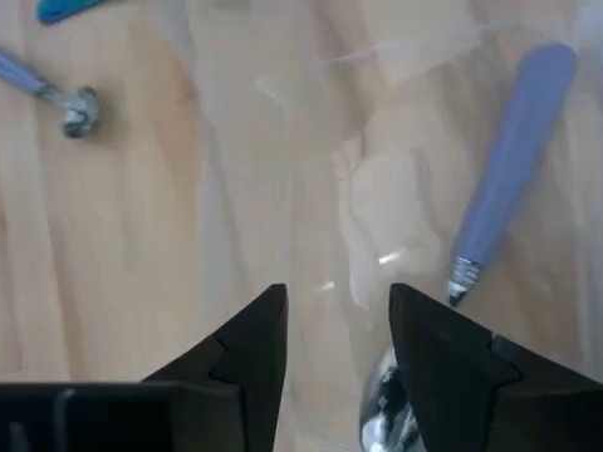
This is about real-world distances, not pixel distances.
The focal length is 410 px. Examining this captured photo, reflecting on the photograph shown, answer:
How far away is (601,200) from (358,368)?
11.2 centimetres

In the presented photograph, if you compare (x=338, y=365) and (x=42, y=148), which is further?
(x=42, y=148)

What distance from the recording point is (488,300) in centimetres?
15.4

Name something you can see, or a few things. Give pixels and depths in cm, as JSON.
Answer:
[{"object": "lavender handle", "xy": [509, 177], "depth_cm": 14.8}]

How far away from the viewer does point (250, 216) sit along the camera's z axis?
0.203 meters

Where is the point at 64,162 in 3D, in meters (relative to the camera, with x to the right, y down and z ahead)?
(-0.155, -0.042, 0.268)

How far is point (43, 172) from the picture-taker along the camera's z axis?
0.277m

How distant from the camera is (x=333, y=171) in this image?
18.6 cm

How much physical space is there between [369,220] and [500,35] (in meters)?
0.090

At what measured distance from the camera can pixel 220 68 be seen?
0.720 ft

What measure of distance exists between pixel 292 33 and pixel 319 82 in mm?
32

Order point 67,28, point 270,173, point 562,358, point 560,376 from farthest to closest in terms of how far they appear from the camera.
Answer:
1. point 67,28
2. point 270,173
3. point 562,358
4. point 560,376

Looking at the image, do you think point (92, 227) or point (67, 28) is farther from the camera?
point (67, 28)

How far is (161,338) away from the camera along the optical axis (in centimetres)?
22.1

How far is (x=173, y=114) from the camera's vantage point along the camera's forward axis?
231mm

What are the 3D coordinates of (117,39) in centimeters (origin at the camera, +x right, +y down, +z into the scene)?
(-11.6, -11.7, 25.7)

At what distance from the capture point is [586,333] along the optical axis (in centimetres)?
14.0
